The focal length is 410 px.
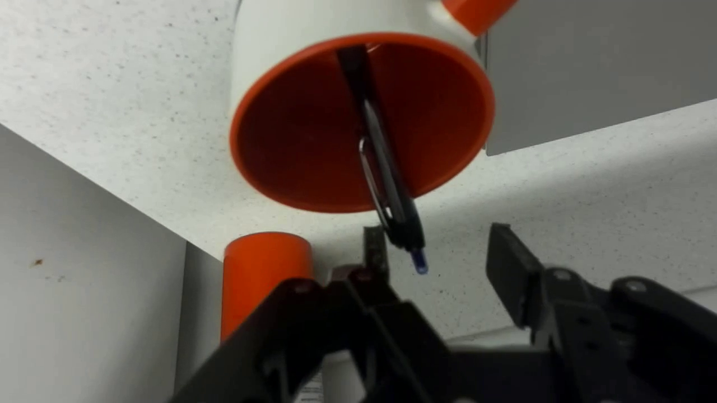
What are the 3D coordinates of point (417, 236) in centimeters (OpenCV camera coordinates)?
(2.2, 1.3, 15.5)

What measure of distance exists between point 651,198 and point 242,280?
0.36 meters

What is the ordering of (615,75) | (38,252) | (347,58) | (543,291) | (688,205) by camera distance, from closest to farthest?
(543,291) → (347,58) → (615,75) → (38,252) → (688,205)

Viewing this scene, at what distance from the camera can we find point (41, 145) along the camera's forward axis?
243mm

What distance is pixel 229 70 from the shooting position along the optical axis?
21.5 cm

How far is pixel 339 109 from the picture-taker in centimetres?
18.4

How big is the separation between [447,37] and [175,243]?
40.9 cm

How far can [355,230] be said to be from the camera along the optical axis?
387 millimetres

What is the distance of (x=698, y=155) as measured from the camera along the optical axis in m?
0.35

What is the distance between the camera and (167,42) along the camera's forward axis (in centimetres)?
19.7

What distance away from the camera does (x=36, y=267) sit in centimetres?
29.0

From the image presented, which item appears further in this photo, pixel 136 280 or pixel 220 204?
pixel 136 280

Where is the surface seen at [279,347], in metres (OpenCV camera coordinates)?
(-0.018, 0.033, 0.094)

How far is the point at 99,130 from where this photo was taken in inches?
9.42

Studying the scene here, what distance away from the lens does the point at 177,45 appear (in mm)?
199

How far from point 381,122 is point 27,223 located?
0.923 ft

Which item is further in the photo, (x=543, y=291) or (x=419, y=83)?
(x=419, y=83)

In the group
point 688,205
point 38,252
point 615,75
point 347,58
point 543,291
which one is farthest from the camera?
point 688,205

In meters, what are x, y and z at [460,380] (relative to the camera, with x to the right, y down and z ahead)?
(0.019, 0.033, 0.076)

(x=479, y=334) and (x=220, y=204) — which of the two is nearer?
(x=220, y=204)

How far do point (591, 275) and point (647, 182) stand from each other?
98 millimetres

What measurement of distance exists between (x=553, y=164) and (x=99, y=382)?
0.40 meters

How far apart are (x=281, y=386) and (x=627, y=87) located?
248 mm
